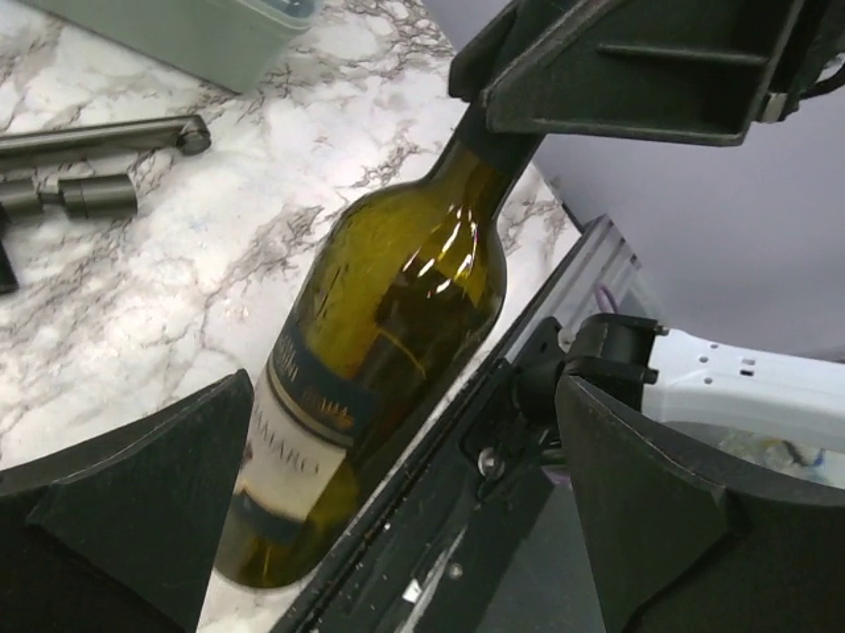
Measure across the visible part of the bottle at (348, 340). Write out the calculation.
True size: about 6.9 cm
Opposite edges: (291, 311), (445, 389)
Apparent size = sqrt((445 - 291)^2 + (389 - 311)^2) = 173 px
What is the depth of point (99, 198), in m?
0.325
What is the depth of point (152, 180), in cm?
37.1
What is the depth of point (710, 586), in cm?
7.1
